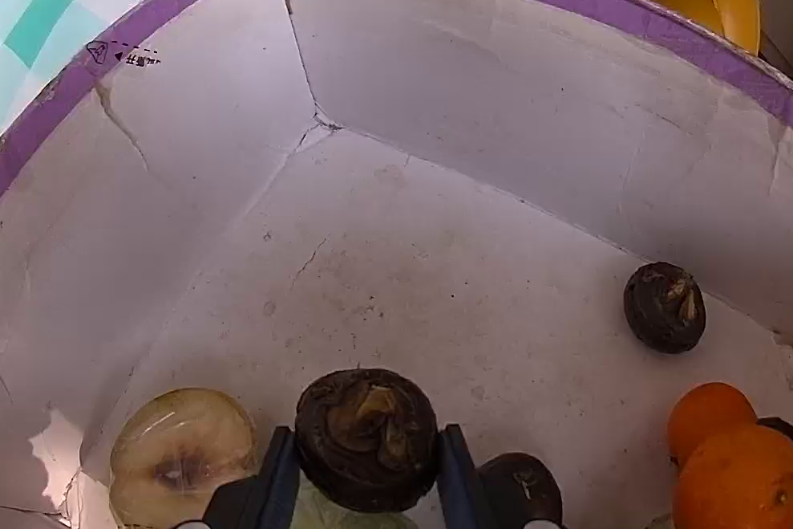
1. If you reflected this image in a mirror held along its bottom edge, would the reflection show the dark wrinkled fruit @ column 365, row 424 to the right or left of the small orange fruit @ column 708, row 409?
Left
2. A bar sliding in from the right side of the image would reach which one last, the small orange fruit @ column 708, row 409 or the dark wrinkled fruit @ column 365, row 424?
The dark wrinkled fruit
